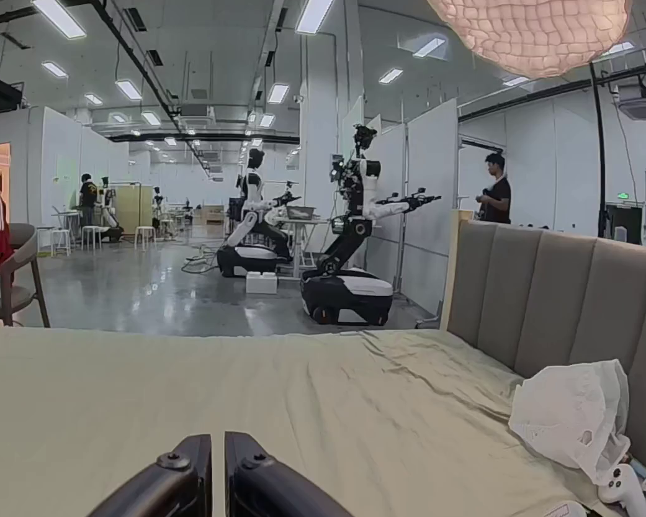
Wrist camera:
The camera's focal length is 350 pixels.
Question: depth from camera for point x=203, y=71
Report lengths in metres.
Answer: 6.72

Question: Which is farther out, point x=502, y=115 or point x=452, y=445?
Answer: point x=502, y=115

Question: Estimate the camera's range to point x=388, y=141. Report lengths in metres.
Answer: 3.83

Question: How far is point x=132, y=180 from where the picture was taken, in metres?
Answer: 6.35

Question: Where along the depth axis is point x=366, y=74, counting from the camera, in metres?
Answer: 6.68

Question: What's the distance from my viewpoint to point x=316, y=65, in metres?
Answer: 5.69

